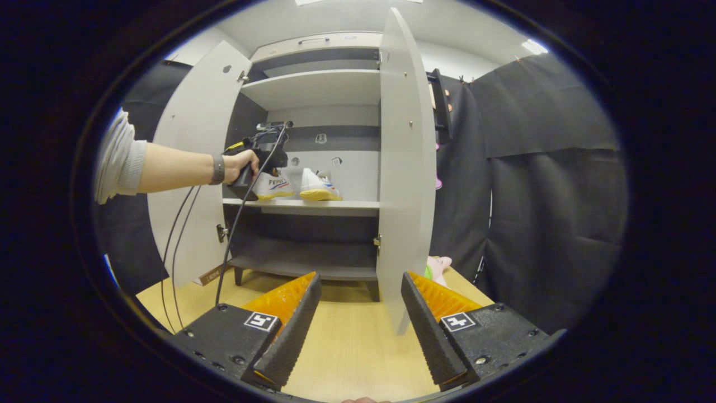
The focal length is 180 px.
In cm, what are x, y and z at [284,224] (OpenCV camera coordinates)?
(-30.0, 8.3, 67.1)

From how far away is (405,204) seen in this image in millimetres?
231

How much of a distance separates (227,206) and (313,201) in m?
0.299

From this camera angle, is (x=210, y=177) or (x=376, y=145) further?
(x=376, y=145)

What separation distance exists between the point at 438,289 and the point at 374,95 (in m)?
0.711

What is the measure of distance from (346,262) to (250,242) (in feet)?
1.260

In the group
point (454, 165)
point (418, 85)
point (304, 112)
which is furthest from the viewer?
point (454, 165)

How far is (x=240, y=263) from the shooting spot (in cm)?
40.7

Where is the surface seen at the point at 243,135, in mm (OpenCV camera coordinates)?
(-421, -290, 506)

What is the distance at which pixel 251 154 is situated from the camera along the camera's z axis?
1.035 feet

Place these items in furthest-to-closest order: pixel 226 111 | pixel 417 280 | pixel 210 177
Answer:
1. pixel 226 111
2. pixel 210 177
3. pixel 417 280

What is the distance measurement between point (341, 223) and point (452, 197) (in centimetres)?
70.8

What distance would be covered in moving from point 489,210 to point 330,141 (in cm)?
108.8

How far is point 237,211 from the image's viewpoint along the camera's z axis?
49.8cm

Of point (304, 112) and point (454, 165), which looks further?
point (454, 165)

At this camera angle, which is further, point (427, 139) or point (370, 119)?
point (370, 119)

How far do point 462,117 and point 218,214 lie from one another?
1387mm

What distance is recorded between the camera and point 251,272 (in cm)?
54.3

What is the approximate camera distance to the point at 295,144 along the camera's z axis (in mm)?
679

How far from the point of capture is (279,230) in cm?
67.5

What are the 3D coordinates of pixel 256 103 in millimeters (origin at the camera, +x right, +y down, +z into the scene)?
(-420, -475, 525)

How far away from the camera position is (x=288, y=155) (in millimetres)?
685

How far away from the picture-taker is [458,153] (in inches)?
36.90
